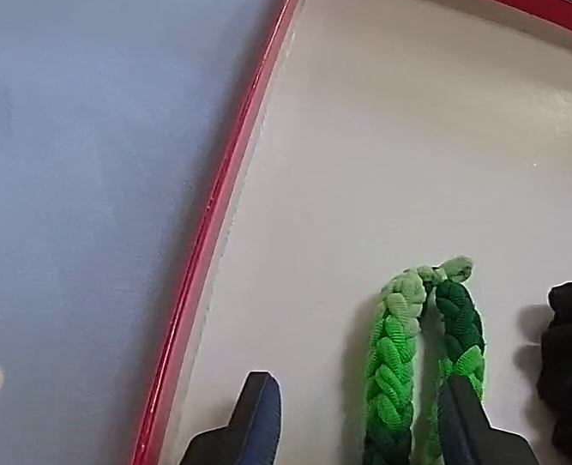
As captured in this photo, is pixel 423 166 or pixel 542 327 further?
pixel 423 166

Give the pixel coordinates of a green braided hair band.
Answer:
(409, 377)

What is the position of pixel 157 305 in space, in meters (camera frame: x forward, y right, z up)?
(0.147, -0.037, -0.020)

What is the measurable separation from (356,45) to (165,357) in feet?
0.529

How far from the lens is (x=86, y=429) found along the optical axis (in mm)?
125

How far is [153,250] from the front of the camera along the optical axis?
15.6 centimetres

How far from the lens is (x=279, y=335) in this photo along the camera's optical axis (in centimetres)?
14.8

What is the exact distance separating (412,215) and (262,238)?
52mm

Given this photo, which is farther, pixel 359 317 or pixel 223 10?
pixel 223 10

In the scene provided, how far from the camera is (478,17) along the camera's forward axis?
0.248 m

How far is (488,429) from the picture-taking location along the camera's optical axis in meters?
0.090

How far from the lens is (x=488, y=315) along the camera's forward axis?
0.525ft

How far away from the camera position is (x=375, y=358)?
0.442 ft

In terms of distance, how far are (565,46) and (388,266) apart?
0.605 feet

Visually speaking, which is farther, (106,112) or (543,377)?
(106,112)

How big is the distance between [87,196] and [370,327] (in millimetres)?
97

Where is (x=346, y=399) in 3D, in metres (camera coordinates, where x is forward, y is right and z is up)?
(0.140, 0.016, -0.046)

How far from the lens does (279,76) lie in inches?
8.00
